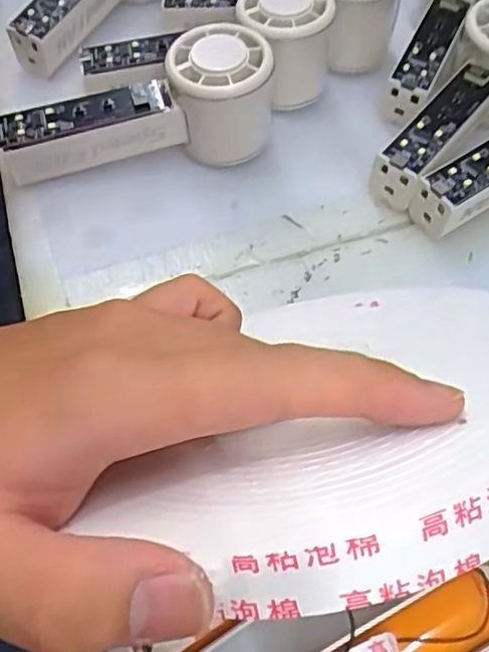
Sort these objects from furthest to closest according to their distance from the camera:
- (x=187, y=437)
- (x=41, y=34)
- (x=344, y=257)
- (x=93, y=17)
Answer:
(x=93, y=17) > (x=41, y=34) > (x=344, y=257) > (x=187, y=437)

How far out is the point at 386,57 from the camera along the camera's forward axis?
41.8 cm

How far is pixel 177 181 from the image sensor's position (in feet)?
1.178

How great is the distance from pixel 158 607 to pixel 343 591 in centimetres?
3.5

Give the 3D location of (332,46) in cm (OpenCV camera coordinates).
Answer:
(5.7, -18.0, 40.1)

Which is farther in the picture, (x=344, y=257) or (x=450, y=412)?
(x=344, y=257)

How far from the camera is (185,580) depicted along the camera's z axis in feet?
0.400

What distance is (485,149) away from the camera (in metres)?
0.341

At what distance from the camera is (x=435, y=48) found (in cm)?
39.1

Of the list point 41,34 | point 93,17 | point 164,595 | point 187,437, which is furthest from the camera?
point 93,17

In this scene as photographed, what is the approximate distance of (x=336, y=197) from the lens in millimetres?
367

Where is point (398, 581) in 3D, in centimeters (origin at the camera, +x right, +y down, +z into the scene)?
(2.9, 4.8, 12.5)

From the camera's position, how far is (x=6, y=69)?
1.334ft

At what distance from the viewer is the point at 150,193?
14.09 inches

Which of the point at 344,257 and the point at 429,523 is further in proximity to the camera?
the point at 344,257

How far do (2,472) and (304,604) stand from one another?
6.7cm

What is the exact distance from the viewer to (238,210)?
35.5 cm

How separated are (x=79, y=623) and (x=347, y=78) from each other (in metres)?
0.384

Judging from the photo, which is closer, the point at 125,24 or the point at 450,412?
the point at 450,412

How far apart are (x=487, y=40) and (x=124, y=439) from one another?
34.0 centimetres

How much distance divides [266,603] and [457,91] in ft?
1.053

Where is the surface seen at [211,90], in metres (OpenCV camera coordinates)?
(-0.017, -0.120, 0.320)

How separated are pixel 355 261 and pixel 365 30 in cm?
16.7
